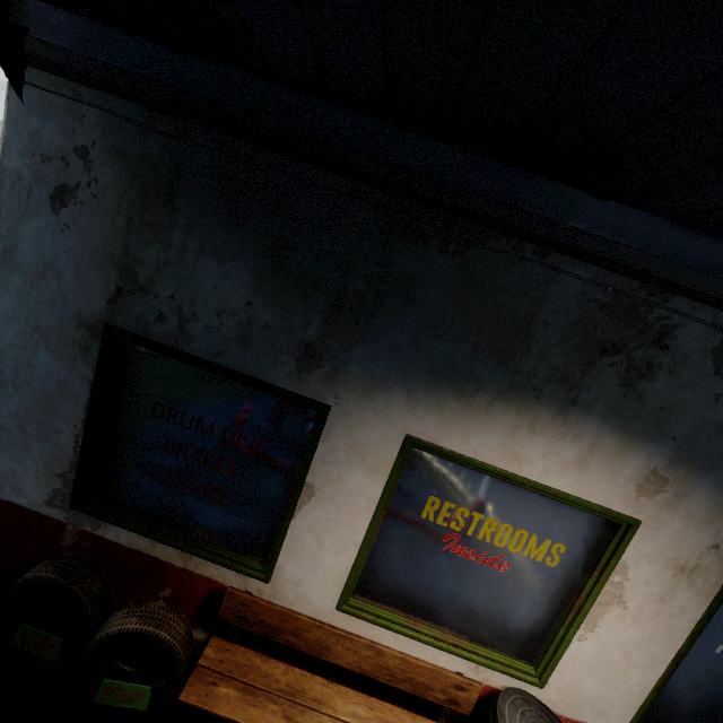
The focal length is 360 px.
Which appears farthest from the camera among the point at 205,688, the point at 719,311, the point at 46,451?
the point at 46,451

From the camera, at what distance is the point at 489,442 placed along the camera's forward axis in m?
2.53

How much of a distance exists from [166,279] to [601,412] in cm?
310

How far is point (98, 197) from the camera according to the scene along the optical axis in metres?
2.46

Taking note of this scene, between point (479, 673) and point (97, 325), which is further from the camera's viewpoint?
point (479, 673)

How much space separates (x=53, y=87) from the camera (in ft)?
7.72

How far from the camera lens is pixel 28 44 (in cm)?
208

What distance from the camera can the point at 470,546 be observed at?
108 inches

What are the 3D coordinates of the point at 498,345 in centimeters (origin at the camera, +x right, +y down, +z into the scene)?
(91, -11, 239)

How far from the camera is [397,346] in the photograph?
246cm

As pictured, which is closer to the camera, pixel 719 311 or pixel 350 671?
pixel 719 311

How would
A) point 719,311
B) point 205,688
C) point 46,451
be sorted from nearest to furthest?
point 719,311 → point 205,688 → point 46,451

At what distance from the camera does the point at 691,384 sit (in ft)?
7.64

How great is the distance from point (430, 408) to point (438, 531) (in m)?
1.00

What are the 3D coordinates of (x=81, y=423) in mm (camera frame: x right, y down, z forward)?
(-2166, 477, 2801)

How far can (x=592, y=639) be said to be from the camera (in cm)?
274

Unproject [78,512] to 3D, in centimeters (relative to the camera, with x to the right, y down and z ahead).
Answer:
(-232, 123, 296)

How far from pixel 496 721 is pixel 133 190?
173 inches

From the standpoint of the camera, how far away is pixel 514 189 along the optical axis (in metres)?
2.03

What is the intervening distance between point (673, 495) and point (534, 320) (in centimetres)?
156

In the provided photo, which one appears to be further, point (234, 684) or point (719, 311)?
point (234, 684)

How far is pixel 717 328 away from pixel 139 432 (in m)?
4.05

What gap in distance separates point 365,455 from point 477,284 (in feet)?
4.65
